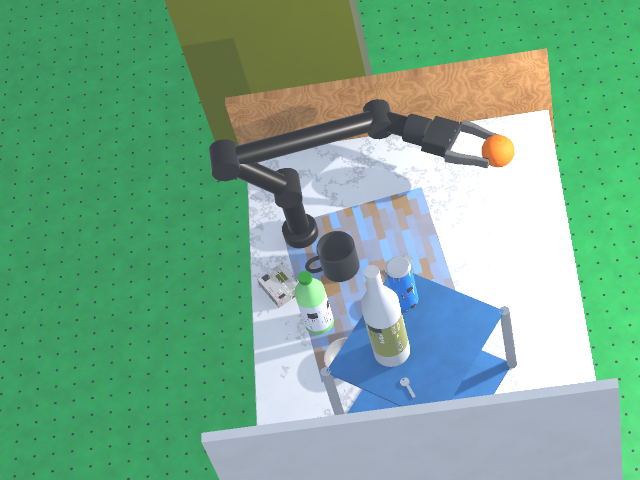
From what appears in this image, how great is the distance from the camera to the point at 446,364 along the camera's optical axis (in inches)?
133.06

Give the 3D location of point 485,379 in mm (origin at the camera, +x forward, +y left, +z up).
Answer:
(3593, -361, -304)

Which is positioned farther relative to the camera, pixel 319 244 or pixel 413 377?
pixel 319 244

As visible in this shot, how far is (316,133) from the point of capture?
146.57 inches

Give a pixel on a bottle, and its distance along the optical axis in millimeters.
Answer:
[313,304], 3634 millimeters

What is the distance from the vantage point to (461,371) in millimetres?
3365

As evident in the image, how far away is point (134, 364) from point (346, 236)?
1.135m

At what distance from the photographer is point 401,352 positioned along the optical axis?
11.051ft

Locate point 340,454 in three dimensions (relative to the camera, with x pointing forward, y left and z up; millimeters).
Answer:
(3106, -39, -404)

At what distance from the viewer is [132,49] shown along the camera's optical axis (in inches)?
212.24

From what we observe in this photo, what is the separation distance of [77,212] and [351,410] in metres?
1.712

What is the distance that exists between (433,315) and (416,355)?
10.1 cm

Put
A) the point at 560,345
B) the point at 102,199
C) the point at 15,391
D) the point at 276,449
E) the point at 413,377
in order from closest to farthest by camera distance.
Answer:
the point at 276,449 → the point at 413,377 → the point at 560,345 → the point at 15,391 → the point at 102,199

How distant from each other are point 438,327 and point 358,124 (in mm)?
583

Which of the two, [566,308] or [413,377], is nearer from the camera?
[413,377]

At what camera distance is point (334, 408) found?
3.527 m

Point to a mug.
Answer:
(336, 257)

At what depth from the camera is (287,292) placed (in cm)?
378.0

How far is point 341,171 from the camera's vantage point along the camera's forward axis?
399.0 cm
